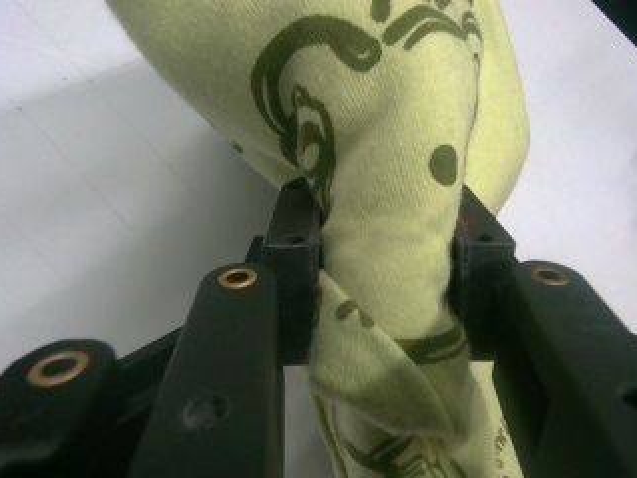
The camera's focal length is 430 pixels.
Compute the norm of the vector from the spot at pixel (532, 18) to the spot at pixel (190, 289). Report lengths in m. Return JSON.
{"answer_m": 0.351}

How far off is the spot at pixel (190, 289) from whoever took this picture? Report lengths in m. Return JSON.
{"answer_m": 0.180}

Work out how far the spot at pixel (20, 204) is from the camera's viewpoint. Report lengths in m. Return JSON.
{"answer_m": 0.171}

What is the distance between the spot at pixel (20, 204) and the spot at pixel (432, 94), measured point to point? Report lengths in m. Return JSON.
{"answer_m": 0.163}

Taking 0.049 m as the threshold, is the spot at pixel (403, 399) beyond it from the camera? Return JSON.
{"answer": true}

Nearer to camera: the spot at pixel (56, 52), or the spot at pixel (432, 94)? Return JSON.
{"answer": "spot at pixel (432, 94)"}

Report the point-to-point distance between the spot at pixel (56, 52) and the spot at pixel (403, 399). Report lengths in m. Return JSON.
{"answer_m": 0.209}

